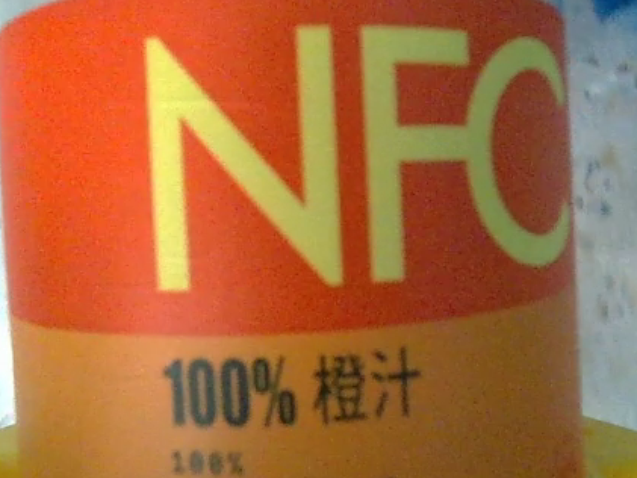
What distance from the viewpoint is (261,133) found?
1.77 inches

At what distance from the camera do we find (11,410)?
0.125 m

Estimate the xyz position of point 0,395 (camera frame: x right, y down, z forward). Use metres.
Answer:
(-0.067, 0.033, 0.125)

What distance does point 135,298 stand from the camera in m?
0.047

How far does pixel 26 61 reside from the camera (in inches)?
2.01

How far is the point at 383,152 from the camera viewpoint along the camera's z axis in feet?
0.151

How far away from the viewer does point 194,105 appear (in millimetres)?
45

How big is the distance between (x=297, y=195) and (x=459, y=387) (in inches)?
0.80

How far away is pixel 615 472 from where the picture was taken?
7.1cm

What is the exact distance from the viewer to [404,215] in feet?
0.153

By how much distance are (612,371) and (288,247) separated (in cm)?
9.2

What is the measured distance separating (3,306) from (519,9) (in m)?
0.115

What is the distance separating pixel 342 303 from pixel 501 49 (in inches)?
1.02

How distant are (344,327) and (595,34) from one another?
8.9 centimetres

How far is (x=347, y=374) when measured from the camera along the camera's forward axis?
46mm

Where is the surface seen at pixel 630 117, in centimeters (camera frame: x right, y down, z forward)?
(5.7, -2.2, 10.7)

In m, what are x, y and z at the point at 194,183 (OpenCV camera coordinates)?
(-0.010, -0.004, 0.045)

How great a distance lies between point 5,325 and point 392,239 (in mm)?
107
